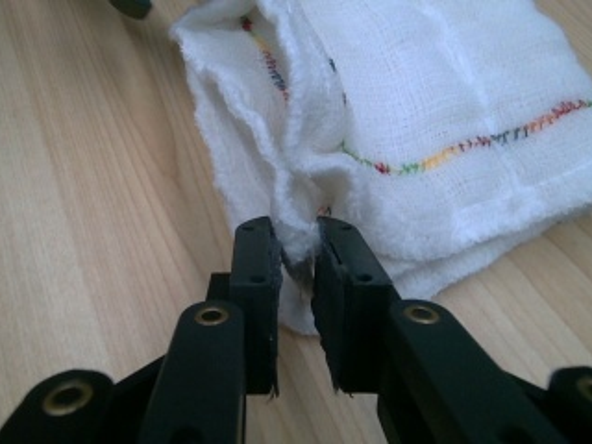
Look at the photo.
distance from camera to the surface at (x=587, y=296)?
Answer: Approximately 14.3 cm.
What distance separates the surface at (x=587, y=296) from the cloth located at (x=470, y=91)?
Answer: Approximately 7.9 cm.
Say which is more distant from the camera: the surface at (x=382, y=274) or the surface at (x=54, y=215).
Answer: The surface at (x=54, y=215).
